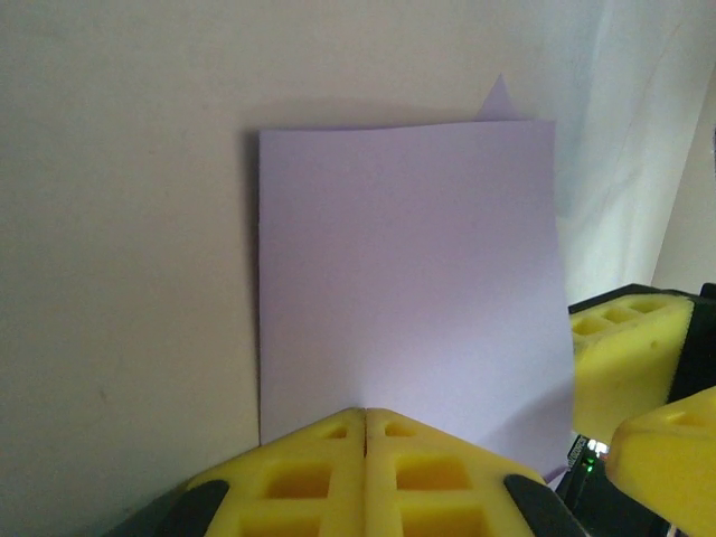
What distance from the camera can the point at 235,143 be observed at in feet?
0.18

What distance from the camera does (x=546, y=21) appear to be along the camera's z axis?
0.11 meters

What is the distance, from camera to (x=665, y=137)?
0.998 feet

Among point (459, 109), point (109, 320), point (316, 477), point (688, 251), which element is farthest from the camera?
point (688, 251)

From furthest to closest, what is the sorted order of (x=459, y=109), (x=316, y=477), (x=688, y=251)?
(x=688, y=251), (x=459, y=109), (x=316, y=477)

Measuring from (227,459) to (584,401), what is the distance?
0.370ft

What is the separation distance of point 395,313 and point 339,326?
0.052ft

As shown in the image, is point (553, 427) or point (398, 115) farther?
point (553, 427)

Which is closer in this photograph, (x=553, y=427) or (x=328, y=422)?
(x=328, y=422)

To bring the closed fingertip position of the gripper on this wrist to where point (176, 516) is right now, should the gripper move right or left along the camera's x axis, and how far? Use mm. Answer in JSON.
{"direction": "left", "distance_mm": 25}

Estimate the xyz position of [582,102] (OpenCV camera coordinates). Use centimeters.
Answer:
(7.7, -5.7, 15.0)

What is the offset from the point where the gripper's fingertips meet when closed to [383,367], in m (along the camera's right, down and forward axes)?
(0.004, -0.014, 0.000)

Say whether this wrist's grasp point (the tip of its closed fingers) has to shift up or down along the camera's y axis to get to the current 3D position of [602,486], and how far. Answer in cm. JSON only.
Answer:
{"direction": "down", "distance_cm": 14.2}

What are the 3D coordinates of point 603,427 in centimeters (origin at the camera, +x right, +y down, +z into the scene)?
(7.9, 5.2, 14.1)

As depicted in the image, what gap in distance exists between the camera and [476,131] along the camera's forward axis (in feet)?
0.32

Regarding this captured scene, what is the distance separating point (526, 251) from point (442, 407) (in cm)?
4.8

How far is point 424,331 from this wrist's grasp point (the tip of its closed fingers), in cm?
2.5

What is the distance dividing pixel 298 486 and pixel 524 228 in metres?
0.09

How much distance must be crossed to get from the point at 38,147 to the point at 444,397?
0.10m

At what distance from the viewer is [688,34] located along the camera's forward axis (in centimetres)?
26.4

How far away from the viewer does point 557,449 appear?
0.445 ft

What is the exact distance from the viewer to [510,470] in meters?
0.07

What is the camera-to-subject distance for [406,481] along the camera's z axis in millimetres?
72

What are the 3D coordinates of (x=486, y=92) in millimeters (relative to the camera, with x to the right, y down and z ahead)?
(29, -40, 99)

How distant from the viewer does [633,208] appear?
11.27 inches

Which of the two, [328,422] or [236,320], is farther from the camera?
[328,422]

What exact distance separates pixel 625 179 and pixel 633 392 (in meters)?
0.15
